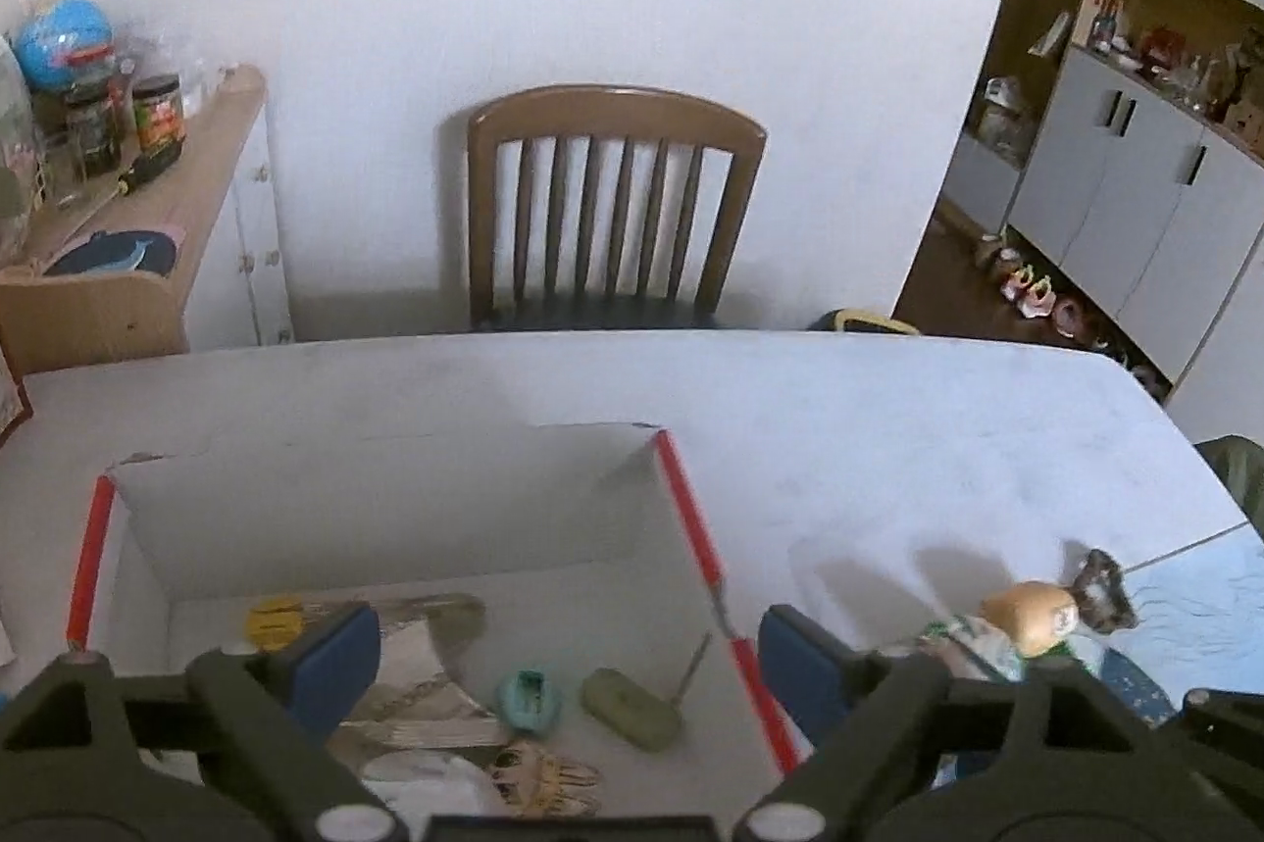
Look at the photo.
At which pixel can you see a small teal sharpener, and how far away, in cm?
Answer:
[531, 700], 34.2 cm
